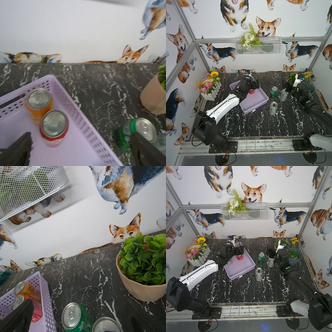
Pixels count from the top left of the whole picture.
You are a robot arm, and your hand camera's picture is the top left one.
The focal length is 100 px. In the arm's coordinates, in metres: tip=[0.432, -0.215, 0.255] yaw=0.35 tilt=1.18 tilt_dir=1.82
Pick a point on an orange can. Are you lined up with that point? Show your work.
Orange can: pixel (39, 104)
Going straight down, the gripper lands at: (61, 160)
Error right in the image ≈ -0.071 m
Error up in the image ≈ 0.090 m
Image right, in the arm's axes = (cos(yaw), sin(yaw)) = (cos(0.35), sin(0.35)) = (0.939, 0.343)
Image up, in the arm's axes = (-sin(yaw), cos(yaw)) = (-0.343, 0.939)
Move = error right * image right + error up * image up = -0.071 * (0.939, 0.343) + 0.090 * (-0.343, 0.939) = (-0.098, 0.060) m
New position = tip + move = (0.432, -0.215) + (-0.098, 0.060) = (0.334, -0.155) m
Distance to move = sqrt((-0.098)^2 + 0.060^2) = 0.115 m
Lined up (within 0.02 m)? 0.115 >= 0.02, so no
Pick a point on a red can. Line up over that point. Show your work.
Red can: pixel (54, 127)
Going straight down, the gripper lands at: (61, 160)
Error right in the image ≈ -0.030 m
Error up in the image ≈ 0.043 m
Image right, in the arm's axes = (cos(yaw), sin(yaw)) = (cos(0.35), sin(0.35)) = (0.939, 0.343)
Image up, in the arm's axes = (-sin(yaw), cos(yaw)) = (-0.343, 0.939)
Move = error right * image right + error up * image up = -0.030 * (0.939, 0.343) + 0.043 * (-0.343, 0.939) = (-0.043, 0.030) m
New position = tip + move = (0.432, -0.215) + (-0.043, 0.030) = (0.389, -0.185) m
Distance to move = sqrt((-0.043)^2 + 0.030^2) = 0.052 m
Lined up before moving (within 0.02 m)? 0.052 >= 0.02, so no
